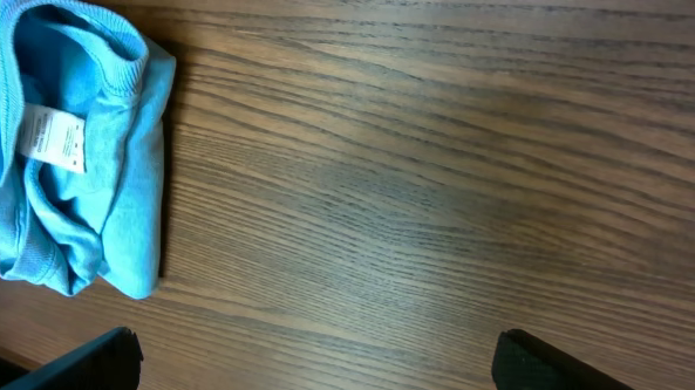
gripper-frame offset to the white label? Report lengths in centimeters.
Left 13.0 cm, up 2.8 cm, forward 11.0 cm
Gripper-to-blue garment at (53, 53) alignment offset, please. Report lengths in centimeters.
Left 12.3 cm, up 6.5 cm
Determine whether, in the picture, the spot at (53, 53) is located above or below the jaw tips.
Above
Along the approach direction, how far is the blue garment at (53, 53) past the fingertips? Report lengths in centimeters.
Around 11.6 cm
